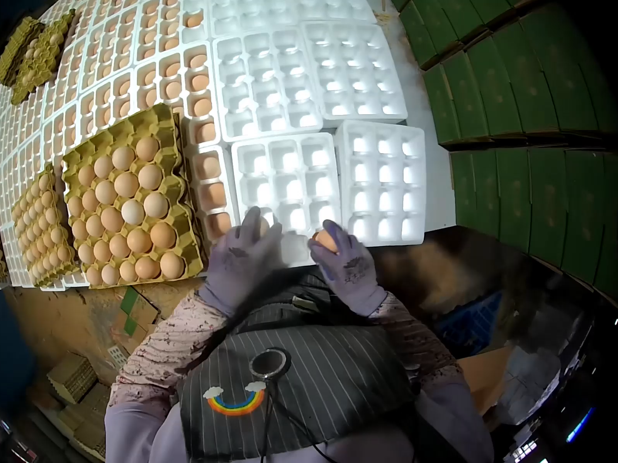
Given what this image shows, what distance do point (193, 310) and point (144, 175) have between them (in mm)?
217

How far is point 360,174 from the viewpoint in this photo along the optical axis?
0.48 metres

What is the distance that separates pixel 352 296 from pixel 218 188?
0.991 ft

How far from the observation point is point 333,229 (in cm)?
37.2

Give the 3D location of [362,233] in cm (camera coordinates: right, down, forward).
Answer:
(11.7, 0.5, 50.9)

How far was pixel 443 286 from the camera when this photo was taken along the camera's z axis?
4.734 ft

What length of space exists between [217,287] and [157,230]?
0.13 meters

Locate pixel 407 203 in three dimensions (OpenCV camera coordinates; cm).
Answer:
(22.7, -6.2, 50.5)

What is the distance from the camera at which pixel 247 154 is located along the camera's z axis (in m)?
0.45

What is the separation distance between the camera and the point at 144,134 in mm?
294

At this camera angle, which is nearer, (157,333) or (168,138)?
(157,333)

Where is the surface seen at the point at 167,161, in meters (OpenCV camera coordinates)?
(-0.214, -0.109, 0.304)

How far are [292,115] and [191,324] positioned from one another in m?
0.42

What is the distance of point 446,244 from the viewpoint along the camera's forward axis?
58.80 inches

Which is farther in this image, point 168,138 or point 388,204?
point 388,204

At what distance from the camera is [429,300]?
4.786 feet

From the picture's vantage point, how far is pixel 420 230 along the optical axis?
467 mm

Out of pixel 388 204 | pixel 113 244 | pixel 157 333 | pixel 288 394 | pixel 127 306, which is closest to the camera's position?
pixel 288 394

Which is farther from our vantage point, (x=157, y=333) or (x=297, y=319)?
(x=297, y=319)

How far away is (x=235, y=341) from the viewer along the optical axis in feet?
0.91

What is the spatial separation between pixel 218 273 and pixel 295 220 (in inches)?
8.60

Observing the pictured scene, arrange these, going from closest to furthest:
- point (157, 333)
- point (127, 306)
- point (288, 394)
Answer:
point (288, 394), point (157, 333), point (127, 306)

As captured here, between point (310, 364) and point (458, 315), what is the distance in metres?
1.76
